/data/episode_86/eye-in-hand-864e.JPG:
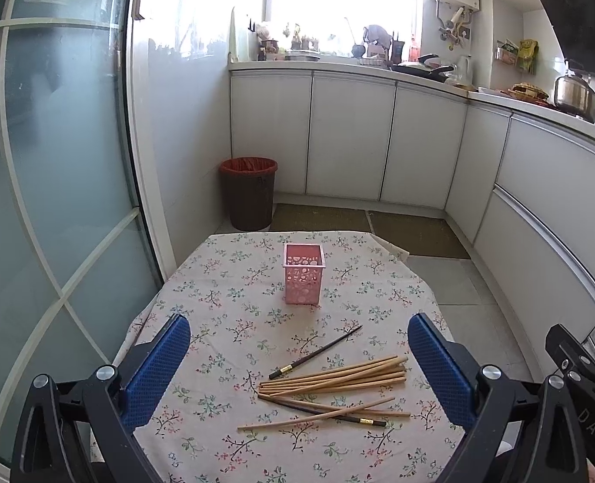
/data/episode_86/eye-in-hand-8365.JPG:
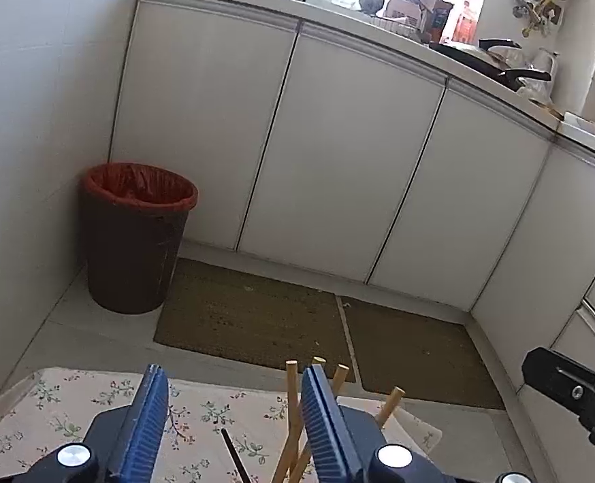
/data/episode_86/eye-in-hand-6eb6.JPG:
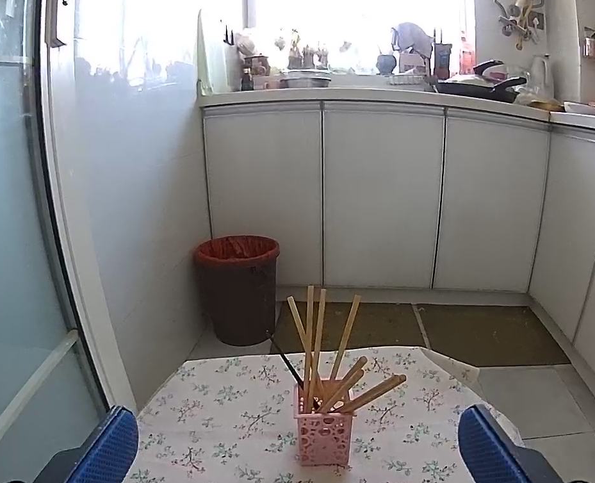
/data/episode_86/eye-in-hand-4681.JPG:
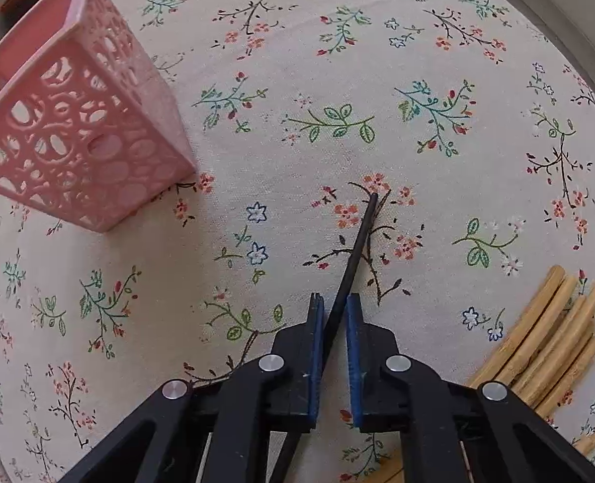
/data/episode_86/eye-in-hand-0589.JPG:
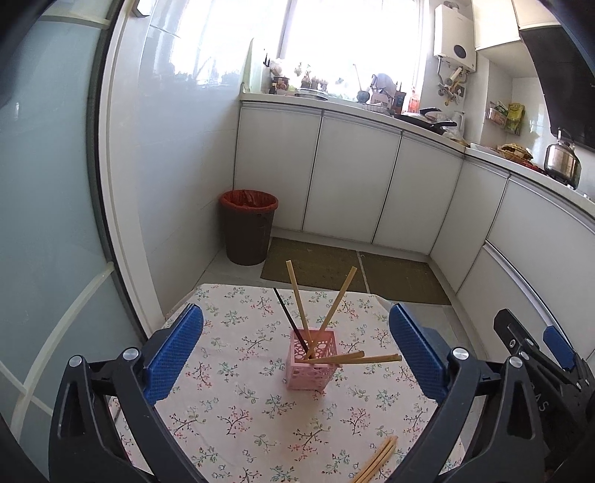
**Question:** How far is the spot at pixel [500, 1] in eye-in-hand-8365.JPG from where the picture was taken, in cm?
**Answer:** 136.7 centimetres from the camera.

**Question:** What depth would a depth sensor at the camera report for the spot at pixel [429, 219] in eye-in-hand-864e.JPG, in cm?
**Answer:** I'd say 142.6 centimetres.

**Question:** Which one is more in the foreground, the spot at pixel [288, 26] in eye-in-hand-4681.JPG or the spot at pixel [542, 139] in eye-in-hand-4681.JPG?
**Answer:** The closer one is the spot at pixel [542, 139] in eye-in-hand-4681.JPG.

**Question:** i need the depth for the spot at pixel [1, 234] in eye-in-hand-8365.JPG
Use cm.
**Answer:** The spot at pixel [1, 234] in eye-in-hand-8365.JPG sits about 54.6 centimetres away.

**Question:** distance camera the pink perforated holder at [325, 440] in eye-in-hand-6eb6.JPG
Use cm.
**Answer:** Close to 45.7 centimetres.

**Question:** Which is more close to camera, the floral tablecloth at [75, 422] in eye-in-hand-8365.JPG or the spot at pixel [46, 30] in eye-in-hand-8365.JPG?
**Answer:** It's the floral tablecloth at [75, 422] in eye-in-hand-8365.JPG.

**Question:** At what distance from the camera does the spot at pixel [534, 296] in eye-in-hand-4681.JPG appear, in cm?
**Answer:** Approximately 11.3 centimetres.

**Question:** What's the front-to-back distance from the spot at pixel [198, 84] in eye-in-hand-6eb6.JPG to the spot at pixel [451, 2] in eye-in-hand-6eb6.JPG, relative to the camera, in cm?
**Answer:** It's 39.1 centimetres deeper.

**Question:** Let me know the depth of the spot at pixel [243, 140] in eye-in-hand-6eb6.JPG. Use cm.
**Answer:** That's 128.9 centimetres.

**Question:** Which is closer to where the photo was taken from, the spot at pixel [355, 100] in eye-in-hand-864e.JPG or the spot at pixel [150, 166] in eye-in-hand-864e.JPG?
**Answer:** That's the spot at pixel [150, 166] in eye-in-hand-864e.JPG.

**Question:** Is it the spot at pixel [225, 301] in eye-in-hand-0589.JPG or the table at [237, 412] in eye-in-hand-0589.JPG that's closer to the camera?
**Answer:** Closer: the table at [237, 412] in eye-in-hand-0589.JPG

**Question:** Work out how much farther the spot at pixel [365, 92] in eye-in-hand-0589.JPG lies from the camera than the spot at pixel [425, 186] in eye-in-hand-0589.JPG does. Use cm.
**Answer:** I'd say 27.3 centimetres.

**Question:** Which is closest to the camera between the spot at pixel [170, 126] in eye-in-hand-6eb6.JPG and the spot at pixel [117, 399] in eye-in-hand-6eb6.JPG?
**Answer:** Looks like the spot at pixel [117, 399] in eye-in-hand-6eb6.JPG.

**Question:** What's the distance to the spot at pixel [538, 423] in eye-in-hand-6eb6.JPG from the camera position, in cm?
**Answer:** The depth is 80.6 centimetres.

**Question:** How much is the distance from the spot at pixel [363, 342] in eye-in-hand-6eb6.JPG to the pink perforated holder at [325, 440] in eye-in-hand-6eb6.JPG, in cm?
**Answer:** roughly 78.3 centimetres

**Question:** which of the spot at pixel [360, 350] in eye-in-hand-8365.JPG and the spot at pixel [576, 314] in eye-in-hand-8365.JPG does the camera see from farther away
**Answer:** My answer is the spot at pixel [360, 350] in eye-in-hand-8365.JPG.

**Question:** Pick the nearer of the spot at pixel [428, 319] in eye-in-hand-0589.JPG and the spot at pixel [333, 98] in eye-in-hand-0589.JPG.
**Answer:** It looks like the spot at pixel [428, 319] in eye-in-hand-0589.JPG is nearer.

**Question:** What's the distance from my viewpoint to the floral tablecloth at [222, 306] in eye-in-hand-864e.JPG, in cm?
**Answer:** Approximately 51.7 centimetres.

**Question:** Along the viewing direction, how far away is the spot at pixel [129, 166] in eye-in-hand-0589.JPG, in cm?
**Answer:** The depth is 26.9 centimetres.

